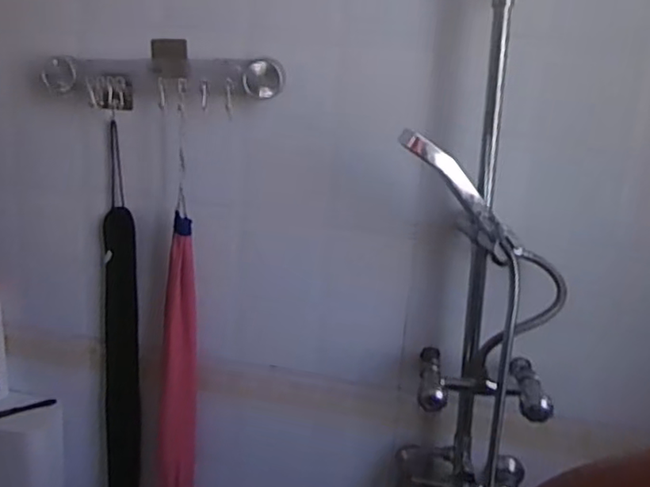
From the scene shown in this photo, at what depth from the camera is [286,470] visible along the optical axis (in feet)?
3.945

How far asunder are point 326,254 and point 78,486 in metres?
0.736

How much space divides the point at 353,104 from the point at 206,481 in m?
0.774

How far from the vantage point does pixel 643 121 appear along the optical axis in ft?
3.083

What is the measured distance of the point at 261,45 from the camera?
37.40 inches

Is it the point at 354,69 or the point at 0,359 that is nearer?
the point at 354,69

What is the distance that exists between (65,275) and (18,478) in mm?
448

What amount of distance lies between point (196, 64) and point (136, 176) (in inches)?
9.16

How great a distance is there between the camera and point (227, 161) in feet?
3.276

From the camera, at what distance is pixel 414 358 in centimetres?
108.6

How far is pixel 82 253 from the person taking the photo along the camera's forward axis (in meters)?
1.124

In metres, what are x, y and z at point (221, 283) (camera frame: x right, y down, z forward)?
(-0.182, 0.068, 1.065)

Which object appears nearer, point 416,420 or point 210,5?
point 210,5

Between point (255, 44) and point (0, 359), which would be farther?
point (0, 359)

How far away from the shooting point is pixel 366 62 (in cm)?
94.8

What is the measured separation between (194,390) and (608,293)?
701 mm

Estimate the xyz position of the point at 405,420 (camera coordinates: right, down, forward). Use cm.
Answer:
(13.3, 30.2, 111.8)

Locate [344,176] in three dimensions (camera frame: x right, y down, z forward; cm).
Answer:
(2.9, -11.1, 100.4)

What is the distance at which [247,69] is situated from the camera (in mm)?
929

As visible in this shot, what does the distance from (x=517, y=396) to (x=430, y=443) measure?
21.7 centimetres

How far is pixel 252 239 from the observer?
1.046 m
